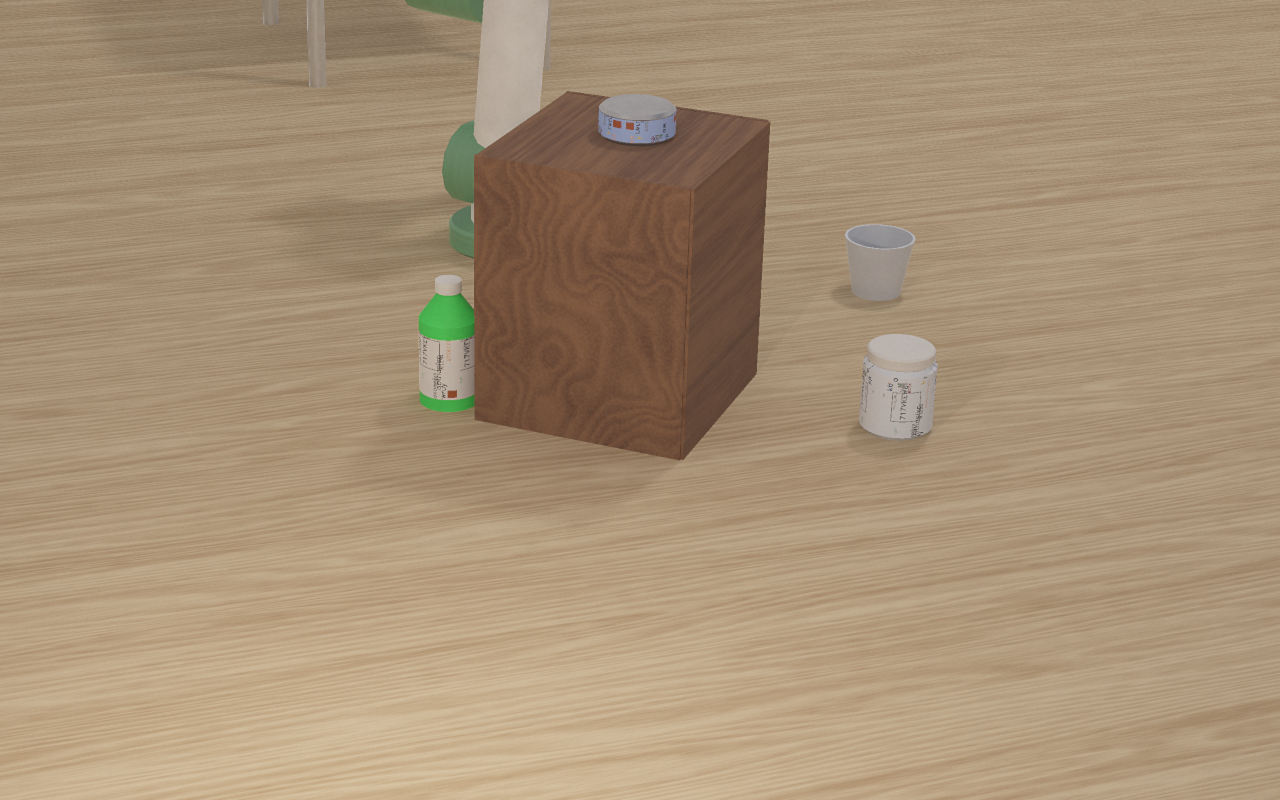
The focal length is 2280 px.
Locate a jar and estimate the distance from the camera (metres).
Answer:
(898, 387), 2.520 metres

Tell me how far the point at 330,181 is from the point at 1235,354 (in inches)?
50.96

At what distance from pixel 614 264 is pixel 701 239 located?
3.81 inches

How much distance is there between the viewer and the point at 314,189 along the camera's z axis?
324.5 cm

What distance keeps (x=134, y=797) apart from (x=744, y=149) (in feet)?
3.313

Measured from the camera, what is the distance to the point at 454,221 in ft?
9.990

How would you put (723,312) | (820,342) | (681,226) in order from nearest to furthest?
(681,226) → (723,312) → (820,342)

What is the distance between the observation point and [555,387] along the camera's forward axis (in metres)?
2.515

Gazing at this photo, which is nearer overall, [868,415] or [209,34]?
[868,415]

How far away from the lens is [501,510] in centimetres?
237.6

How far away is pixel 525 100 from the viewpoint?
2.965 metres

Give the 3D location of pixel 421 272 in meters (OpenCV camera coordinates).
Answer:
(-0.284, -0.166, 2.970)

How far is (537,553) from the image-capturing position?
2.294 metres

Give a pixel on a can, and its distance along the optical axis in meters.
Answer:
(637, 120), 2.467 meters

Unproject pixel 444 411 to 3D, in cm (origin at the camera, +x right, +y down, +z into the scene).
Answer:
(-22.2, 1.3, 258.8)

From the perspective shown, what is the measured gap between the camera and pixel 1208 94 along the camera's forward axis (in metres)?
3.785

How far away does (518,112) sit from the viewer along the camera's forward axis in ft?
9.726

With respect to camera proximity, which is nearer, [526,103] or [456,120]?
[526,103]

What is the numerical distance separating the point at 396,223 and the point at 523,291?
0.692m
